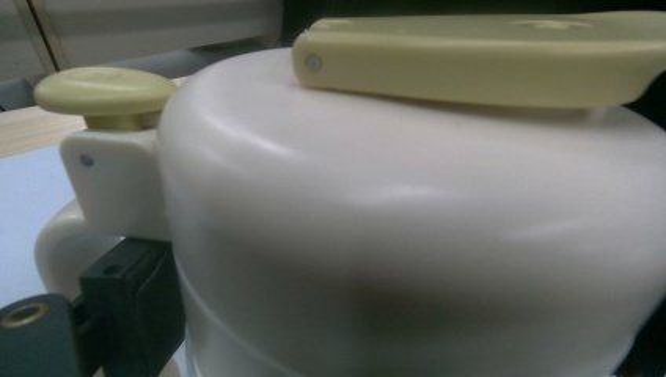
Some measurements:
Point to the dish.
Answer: I don't see any dish in this image.
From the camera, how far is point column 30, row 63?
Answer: 1061 mm
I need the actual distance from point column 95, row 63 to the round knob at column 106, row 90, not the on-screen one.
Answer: 1409 mm
